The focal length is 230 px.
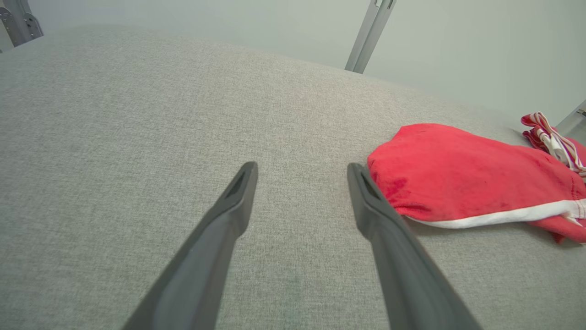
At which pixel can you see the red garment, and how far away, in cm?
(458,174), 19.6 cm

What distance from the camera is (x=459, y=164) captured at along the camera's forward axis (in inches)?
7.91

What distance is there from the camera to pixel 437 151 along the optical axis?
206 millimetres

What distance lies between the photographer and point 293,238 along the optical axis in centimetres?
17.0

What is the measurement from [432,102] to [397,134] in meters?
0.23

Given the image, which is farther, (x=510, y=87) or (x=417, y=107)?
(x=510, y=87)

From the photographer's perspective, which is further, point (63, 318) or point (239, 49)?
point (239, 49)

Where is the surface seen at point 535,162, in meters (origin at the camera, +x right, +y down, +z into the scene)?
(0.287, 0.005, 0.249)

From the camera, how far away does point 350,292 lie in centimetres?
15.8

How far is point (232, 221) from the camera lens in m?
0.08

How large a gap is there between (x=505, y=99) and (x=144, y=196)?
4.037 feet

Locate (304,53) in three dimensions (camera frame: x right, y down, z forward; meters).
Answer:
(0.039, -0.339, 0.720)

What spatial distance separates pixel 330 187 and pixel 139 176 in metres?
0.16

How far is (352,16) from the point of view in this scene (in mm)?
654

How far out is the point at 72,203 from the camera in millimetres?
146

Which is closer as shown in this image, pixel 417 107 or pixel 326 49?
pixel 417 107

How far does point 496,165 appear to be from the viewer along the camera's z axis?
0.694ft

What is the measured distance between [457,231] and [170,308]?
0.25 meters
